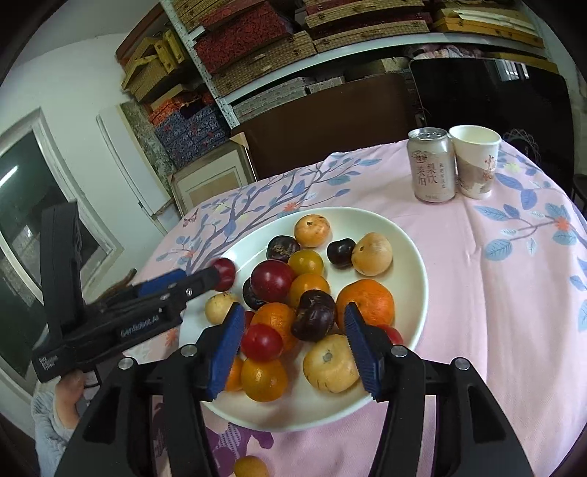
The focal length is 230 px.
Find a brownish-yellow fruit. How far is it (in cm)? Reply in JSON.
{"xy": [371, 257], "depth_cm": 19.5}
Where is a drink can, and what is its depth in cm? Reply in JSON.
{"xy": [431, 153], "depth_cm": 21.3}
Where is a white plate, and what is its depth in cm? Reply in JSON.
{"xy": [302, 408], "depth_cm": 13.9}
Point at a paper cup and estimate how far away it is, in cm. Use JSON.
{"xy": [476, 144], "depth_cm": 17.2}
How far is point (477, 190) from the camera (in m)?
0.21
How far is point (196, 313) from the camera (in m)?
0.24
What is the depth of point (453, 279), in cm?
17.2
